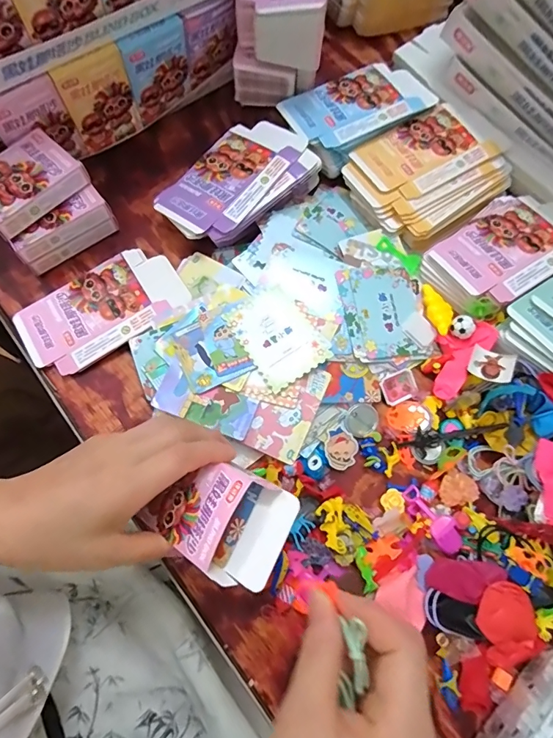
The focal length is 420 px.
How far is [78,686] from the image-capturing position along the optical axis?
305mm

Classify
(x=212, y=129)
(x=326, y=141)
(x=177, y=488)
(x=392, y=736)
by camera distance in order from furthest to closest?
(x=212, y=129)
(x=326, y=141)
(x=177, y=488)
(x=392, y=736)

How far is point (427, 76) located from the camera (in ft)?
1.572

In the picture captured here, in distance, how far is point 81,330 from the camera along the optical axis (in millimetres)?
395

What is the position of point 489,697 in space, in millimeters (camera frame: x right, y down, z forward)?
(162, 249, 322)

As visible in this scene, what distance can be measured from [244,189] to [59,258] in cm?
19.3

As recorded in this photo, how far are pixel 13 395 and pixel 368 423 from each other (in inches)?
18.75

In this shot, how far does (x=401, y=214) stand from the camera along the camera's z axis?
1.360ft

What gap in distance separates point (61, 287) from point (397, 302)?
32.2 centimetres

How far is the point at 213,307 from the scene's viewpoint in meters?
0.389

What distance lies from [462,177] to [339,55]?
24.0 cm

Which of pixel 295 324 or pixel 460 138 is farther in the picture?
pixel 460 138

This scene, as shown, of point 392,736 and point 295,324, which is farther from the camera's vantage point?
point 295,324

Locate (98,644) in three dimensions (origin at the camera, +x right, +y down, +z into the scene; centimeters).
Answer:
(-14.0, 21.6, 33.3)

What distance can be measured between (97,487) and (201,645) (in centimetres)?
21.5

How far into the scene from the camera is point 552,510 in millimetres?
346

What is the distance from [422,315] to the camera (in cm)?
40.6

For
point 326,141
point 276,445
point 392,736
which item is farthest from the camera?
point 326,141

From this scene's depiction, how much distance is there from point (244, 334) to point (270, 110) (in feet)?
0.944

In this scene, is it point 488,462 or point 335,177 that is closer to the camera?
point 488,462

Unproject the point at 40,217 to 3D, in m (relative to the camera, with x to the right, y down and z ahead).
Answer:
(-0.213, -0.137, 0.383)

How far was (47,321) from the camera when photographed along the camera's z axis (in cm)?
39.8

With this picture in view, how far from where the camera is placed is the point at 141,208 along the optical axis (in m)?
0.448
